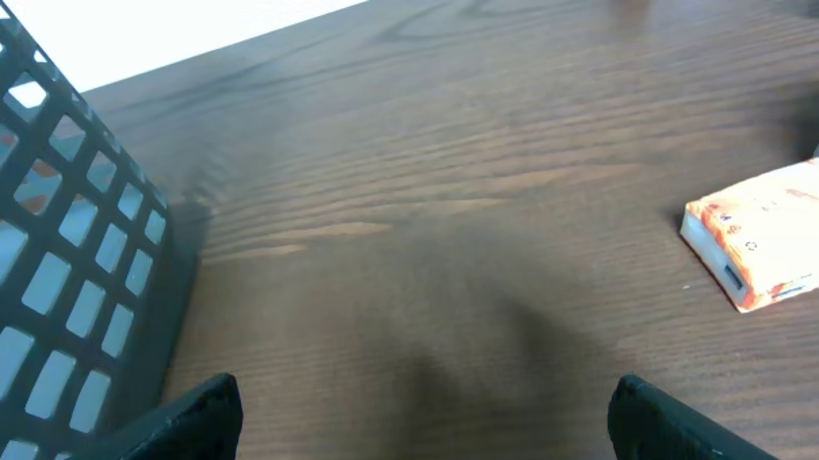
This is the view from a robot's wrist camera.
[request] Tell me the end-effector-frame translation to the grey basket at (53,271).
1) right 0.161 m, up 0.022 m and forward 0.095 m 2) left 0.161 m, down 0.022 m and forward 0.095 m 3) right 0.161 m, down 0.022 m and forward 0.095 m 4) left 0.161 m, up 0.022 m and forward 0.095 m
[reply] 2)
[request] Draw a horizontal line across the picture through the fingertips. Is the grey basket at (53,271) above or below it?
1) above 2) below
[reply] 1)
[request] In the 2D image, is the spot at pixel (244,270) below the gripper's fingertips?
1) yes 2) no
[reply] 2)
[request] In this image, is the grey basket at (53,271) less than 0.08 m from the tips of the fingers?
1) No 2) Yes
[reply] 1)
